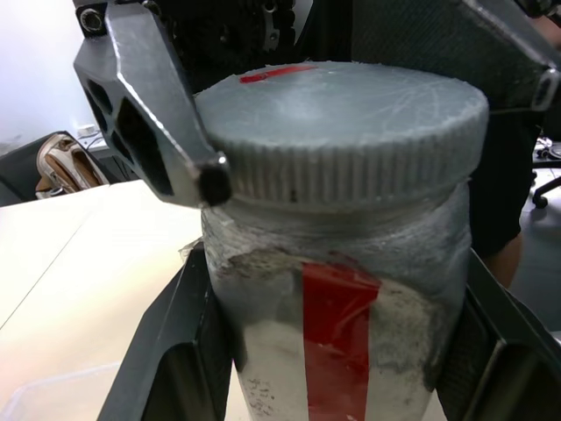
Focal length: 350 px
Question: is pixel column 17, row 182 closer than 50 centimeters to the camera
Return a boolean.
Answer: False

Question: is pixel column 203, row 292 closer than 10 centimeters to the camera
Return a boolean.
Answer: True

Question: is pixel column 466, row 349 closer than 2 centimeters to the camera
Return a boolean.
Answer: False

Question: is pixel column 347, row 409 closer than 4.2 centimeters to the camera
Return a boolean.
Answer: False

